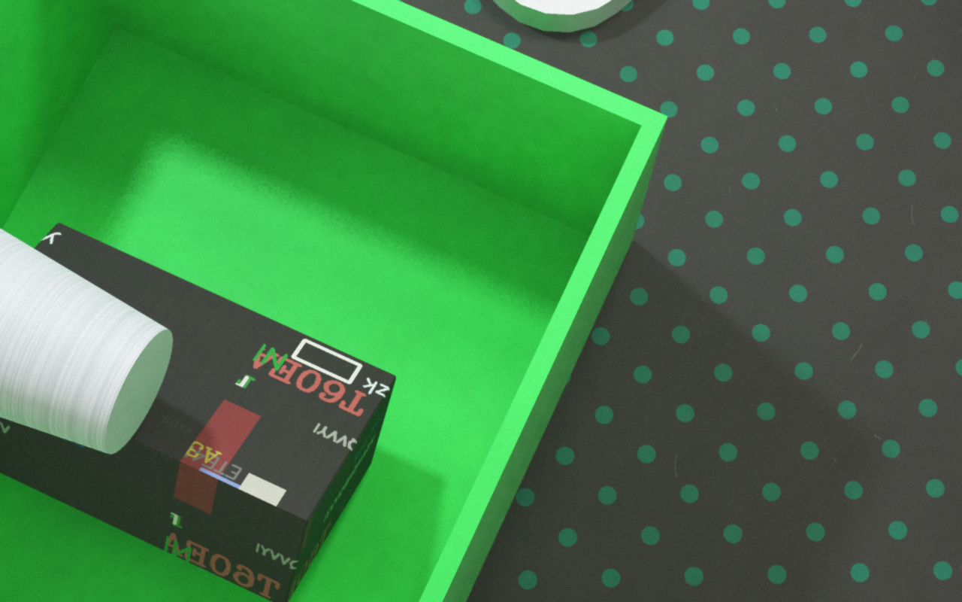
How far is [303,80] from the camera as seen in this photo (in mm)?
889

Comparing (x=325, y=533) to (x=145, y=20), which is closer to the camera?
(x=325, y=533)

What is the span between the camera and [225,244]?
2.990 feet

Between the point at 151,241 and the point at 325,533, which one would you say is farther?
the point at 151,241

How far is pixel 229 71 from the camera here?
0.93 metres

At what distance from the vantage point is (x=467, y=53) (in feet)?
2.50

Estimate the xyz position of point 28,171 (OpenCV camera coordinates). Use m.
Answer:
(-0.229, -0.066, 0.914)

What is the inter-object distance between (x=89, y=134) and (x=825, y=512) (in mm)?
418

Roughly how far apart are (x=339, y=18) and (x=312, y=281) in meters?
0.16

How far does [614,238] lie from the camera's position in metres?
0.76

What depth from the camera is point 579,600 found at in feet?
2.85

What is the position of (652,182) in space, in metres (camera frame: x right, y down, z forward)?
(0.088, -0.061, 0.925)

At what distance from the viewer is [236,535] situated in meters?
0.79

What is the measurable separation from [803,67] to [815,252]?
0.331ft

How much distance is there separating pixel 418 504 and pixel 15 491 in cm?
19.6

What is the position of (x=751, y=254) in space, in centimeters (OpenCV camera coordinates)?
(13.7, -2.3, 91.4)

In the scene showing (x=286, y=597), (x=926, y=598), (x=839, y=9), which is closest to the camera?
(x=286, y=597)

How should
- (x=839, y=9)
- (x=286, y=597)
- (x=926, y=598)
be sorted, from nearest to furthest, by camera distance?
(x=286, y=597)
(x=926, y=598)
(x=839, y=9)

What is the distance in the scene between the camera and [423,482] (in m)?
0.88

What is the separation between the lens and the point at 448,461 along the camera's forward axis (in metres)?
0.88

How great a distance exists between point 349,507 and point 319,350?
0.290 ft

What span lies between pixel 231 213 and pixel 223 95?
6.5cm
